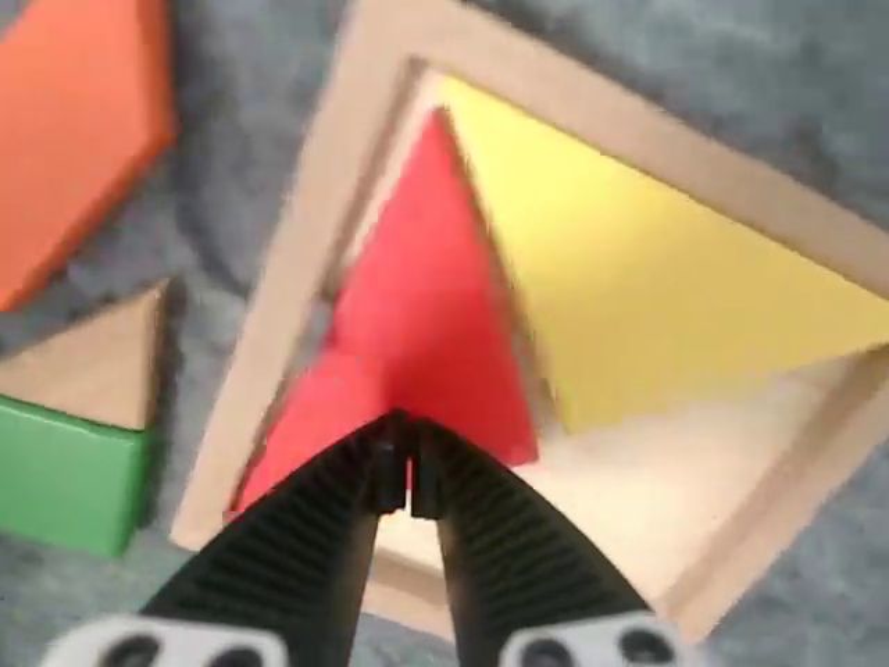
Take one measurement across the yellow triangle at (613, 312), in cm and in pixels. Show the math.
Actual size: about 4.6 cm
Edges: (561, 416), (676, 191)
Apparent size = sqrt((676 - 561)^2 + (416 - 191)^2) = 253 px
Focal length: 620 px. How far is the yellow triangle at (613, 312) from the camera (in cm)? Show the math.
Depth = focal length * actual size / apparent size = 620 * 4.6 / 253 = 11.3 cm
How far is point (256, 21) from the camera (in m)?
0.102
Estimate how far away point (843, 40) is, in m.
0.102
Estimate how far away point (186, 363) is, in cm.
12.7
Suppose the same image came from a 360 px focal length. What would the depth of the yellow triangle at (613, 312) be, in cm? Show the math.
Depth = focal length * actual size / apparent size = 360 * 4.6 / 253 = 6.5 cm
